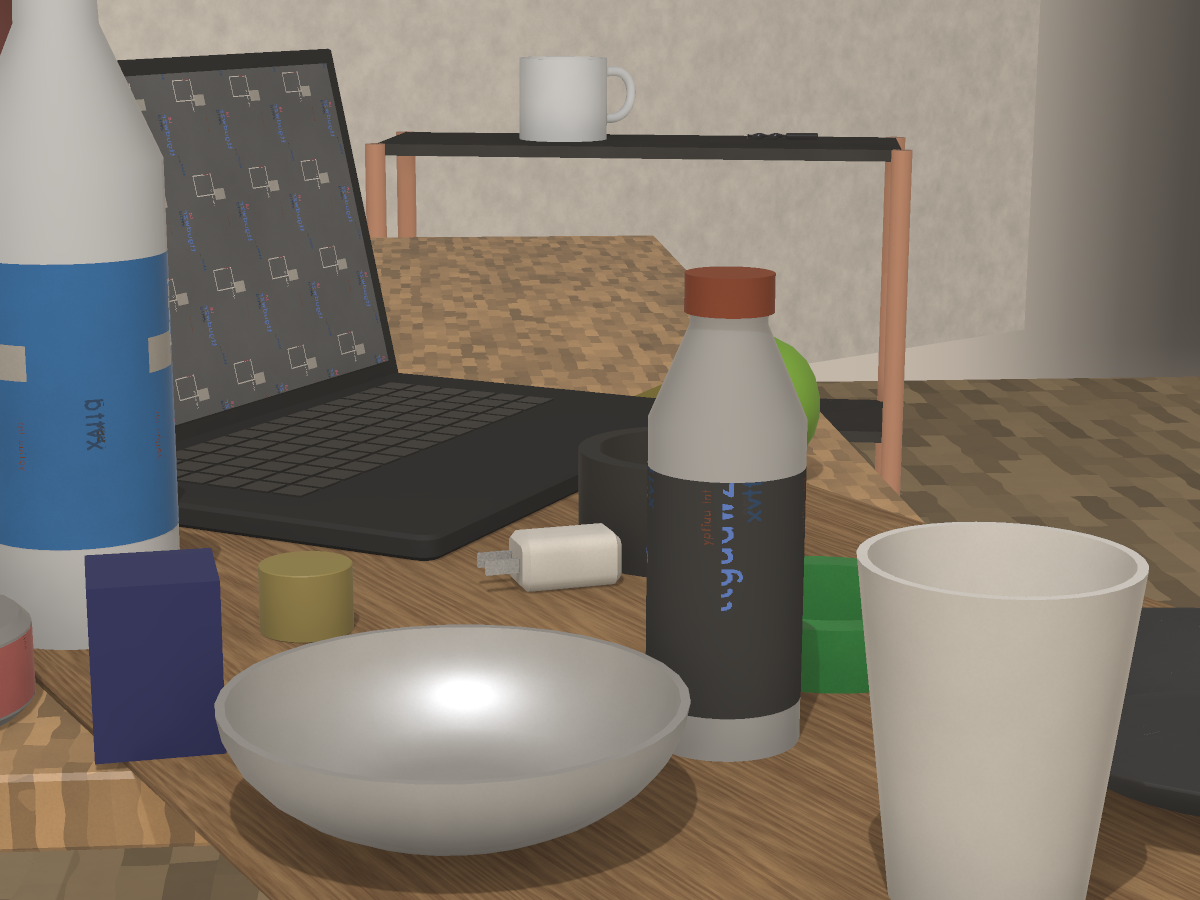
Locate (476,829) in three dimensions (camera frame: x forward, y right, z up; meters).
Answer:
(0.592, -0.035, -0.106)

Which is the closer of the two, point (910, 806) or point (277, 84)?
point (910, 806)

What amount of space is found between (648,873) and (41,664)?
294 mm

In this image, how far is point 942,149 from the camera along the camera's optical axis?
5.98 meters

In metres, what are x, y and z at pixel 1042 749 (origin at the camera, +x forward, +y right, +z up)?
(0.557, 0.117, -0.079)

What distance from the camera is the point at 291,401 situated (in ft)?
3.99

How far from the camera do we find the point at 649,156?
2.12 m

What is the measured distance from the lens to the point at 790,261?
18.599 ft

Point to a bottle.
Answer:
[728,522]

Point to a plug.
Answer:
(558,557)

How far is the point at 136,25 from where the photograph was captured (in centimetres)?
434.8

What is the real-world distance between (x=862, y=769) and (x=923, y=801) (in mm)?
126

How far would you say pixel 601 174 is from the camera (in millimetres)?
5201

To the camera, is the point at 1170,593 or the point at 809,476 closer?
the point at 809,476

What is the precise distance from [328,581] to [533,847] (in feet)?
0.72

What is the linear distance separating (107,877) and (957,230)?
4.09m

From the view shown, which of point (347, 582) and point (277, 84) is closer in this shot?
point (347, 582)

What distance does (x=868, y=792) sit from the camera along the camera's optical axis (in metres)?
0.68

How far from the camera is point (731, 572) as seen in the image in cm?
68.9
